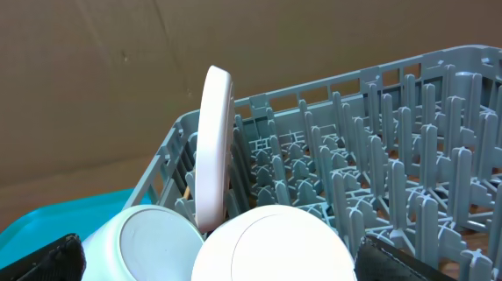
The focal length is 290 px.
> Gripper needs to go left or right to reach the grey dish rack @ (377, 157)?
right
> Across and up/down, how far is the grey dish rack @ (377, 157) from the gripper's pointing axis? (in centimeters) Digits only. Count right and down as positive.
(16.9, 6.5)
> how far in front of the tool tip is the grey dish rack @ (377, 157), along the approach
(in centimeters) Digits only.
20.0
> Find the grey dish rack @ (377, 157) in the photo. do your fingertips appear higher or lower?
lower
